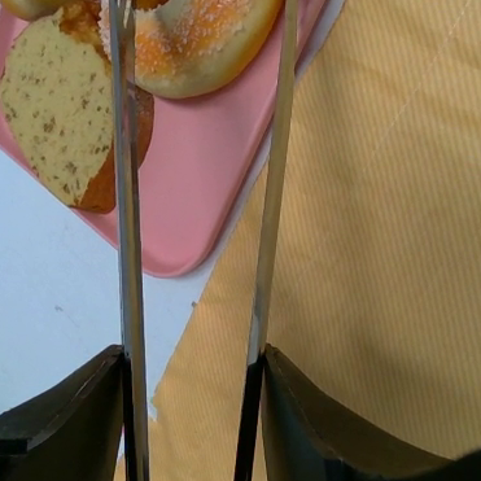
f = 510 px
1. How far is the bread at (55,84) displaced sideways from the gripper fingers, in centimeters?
8.4 cm left
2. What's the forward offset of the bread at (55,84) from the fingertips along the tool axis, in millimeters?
188 mm
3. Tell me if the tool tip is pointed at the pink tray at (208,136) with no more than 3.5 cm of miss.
yes
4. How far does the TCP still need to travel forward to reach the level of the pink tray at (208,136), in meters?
0.140 m
